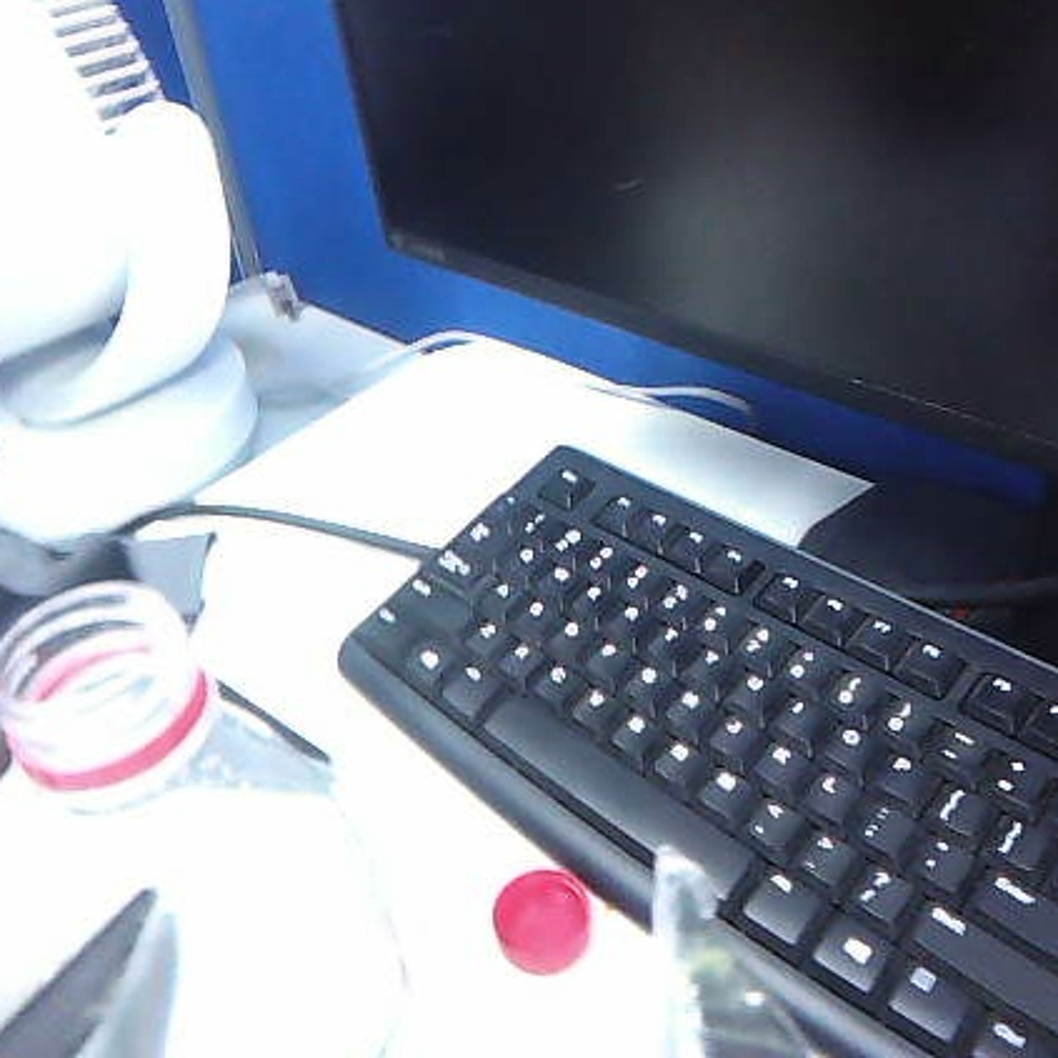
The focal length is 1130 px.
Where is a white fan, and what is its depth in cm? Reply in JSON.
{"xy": [6, 206], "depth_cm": 53.1}
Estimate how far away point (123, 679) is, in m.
0.179
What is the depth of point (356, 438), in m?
0.622
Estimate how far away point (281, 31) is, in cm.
73.2
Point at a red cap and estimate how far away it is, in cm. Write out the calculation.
Location: (544, 921)
Endpoints: (493, 921), (591, 921)
Span in the image = 591 - 493 = 98 px
Real span ≈ 3.2 cm
Depth = focal length × real span / span in the image = 1130 × 3.2 / 98 = 36.9 cm
